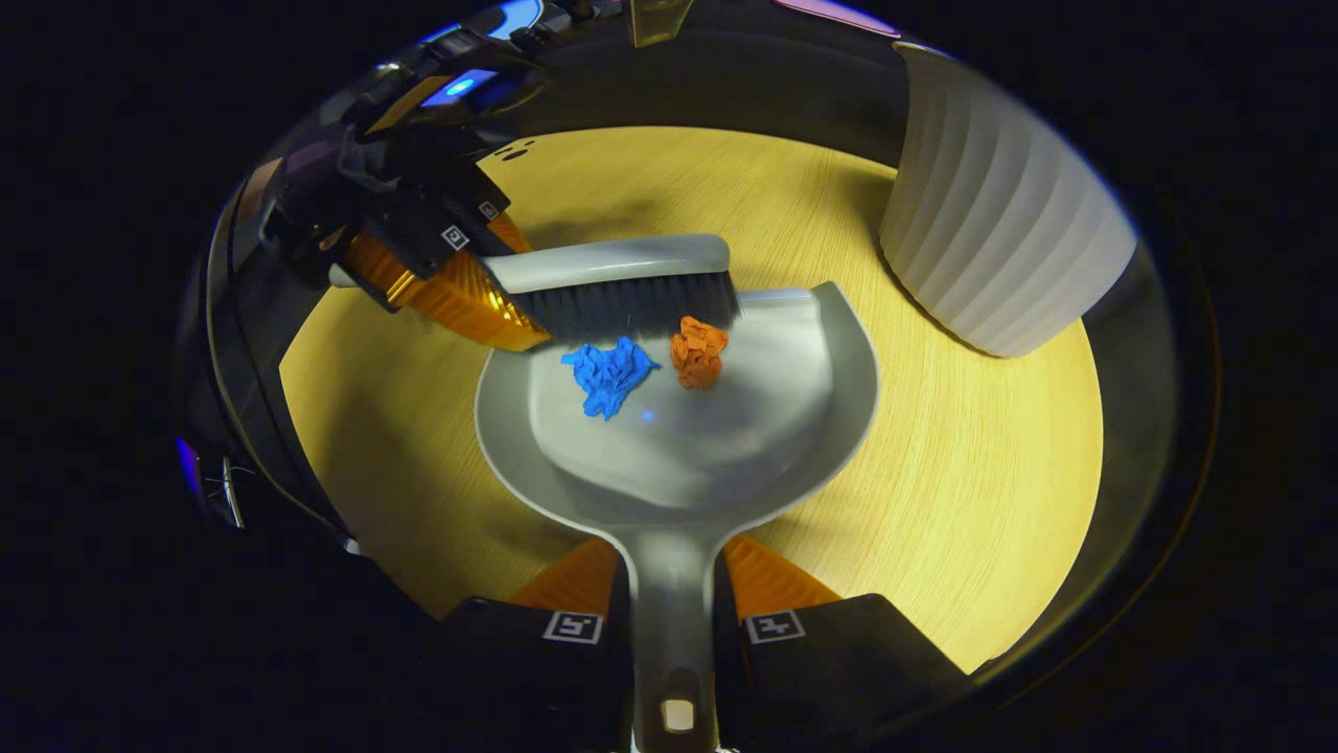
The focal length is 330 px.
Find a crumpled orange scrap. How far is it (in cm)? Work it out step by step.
Position in the image: (698, 349)
Endpoints: (670, 346), (722, 363)
Apparent span = sqrt((722 - 670)^2 + (363 - 346)^2) = 55 px
True span ≈ 2.8 cm
Depth = focal length * true span / apparent span = 330 * 2.8 / 55 = 16.8 cm
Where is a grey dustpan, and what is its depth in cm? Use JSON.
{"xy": [720, 439], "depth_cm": 15.9}
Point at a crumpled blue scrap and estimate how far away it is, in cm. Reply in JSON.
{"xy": [610, 374], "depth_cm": 17.4}
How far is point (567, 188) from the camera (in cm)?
32.2
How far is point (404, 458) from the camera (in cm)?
19.5
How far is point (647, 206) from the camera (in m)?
0.28
